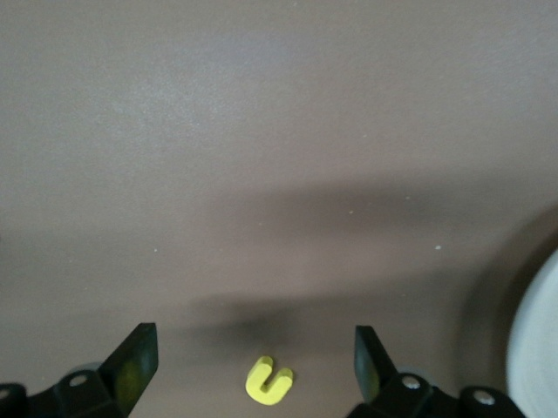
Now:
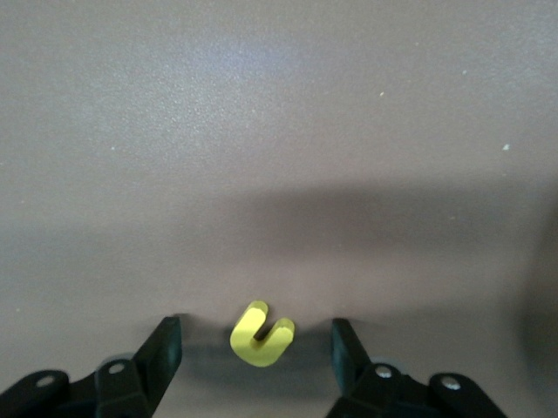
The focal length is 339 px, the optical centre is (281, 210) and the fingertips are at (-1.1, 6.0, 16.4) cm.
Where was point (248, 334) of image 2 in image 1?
[259, 382]
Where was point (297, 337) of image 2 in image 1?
[295, 381]
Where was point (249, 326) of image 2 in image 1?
[260, 377]
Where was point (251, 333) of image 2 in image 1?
[261, 381]
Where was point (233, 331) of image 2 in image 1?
[247, 380]
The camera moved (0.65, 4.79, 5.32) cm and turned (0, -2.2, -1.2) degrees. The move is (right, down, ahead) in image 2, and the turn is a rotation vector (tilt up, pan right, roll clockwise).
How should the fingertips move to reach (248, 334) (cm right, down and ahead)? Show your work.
Match in image 1: (259, 382)
Lens distortion: small
Corrected for the turn = (259, 382) rotated by (0, 2.2, 1.2) degrees = (268, 381)
Parallax in y = 381 - 334 = 47 px
Pixels from centre = 381 - 210 = 171 px
Depth = (focal length × move down - pixels from centre × move ahead) / parallax = (339 × 4.79 - 171 × 5.32) / 47 = (1623.81 - 909.72) / 47 = 714.09 / 47 = 15.2 cm
Right of the camera = (x - centre x) × depth / focal length = (248 - 281) × 15.2 / 339 = -1.5 cm
Down from the camera = (y - centre y) × depth / focal length = (334 - 210) × 15.2 / 339 = 5.6 cm
Offset = (right, down, depth) - fingertips = (-1.5, 5.6, 15.2) - (-1.1, 6.0, 16.4) = (-0.4, -0.4, -1.2) cm
Is that point where the fingertips would close? yes
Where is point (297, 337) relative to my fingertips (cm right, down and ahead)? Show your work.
Match in image 1: (295, 381)
Lens distortion: small
Corrected for the turn = (295, 381) rotated by (0, 2.2, 1.2) degrees = (304, 382)
Parallax in y = 382 - 337 = 45 px
Pixels from centre = 382 - 210 = 172 px
Depth = (focal length × move down - pixels from centre × move ahead) / parallax = (339 × 4.79 - 172 × 5.32) / 45 = (1623.81 - 915.04) / 45 = 708.77 / 45 = 15.8 cm
Right of the camera = (x - centre x) × depth / focal length = (297 - 281) × 15.8 / 339 = 0.7 cm
Down from the camera = (y - centre y) × depth / focal length = (337 - 210) × 15.8 / 339 = 5.9 cm
Offset = (right, down, depth) - fingertips = (0.7, 5.9, 15.8) - (-1.1, 6.0, 16.4) = (1.8, -0.1, -0.6) cm
Is that point where the fingertips would close? yes
